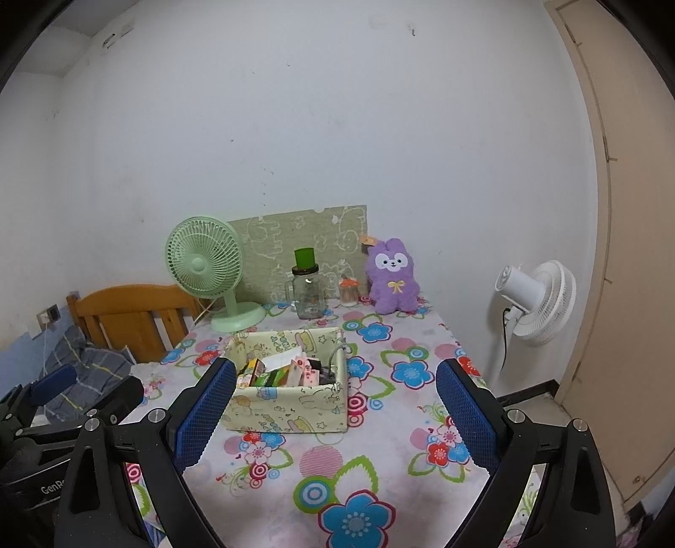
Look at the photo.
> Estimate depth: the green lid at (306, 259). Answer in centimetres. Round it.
66 cm.
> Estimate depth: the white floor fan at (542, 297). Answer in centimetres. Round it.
60 cm.
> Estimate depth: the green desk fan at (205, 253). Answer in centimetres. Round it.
55 cm.
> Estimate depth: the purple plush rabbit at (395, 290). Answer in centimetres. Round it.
67 cm.
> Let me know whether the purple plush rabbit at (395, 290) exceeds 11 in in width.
No.
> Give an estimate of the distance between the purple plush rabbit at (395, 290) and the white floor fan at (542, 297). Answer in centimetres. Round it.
48 cm.
